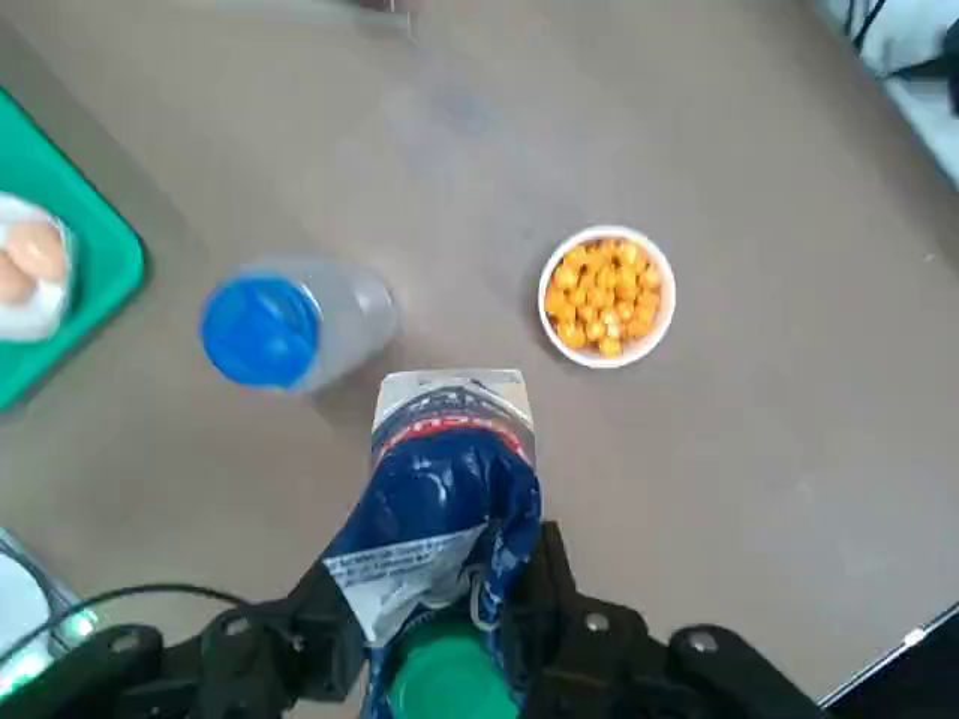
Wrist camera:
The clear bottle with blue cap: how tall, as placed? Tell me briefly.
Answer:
The clear bottle with blue cap stands 25.6 cm high.
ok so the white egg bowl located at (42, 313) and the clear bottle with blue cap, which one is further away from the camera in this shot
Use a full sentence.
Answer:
In terms of distance to the camera, between the white egg bowl located at (42, 313) and the clear bottle with blue cap the larger belongs to the white egg bowl.
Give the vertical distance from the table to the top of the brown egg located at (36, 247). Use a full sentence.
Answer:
The top of the brown egg located at (36, 247) is 4.5 cm above the table.
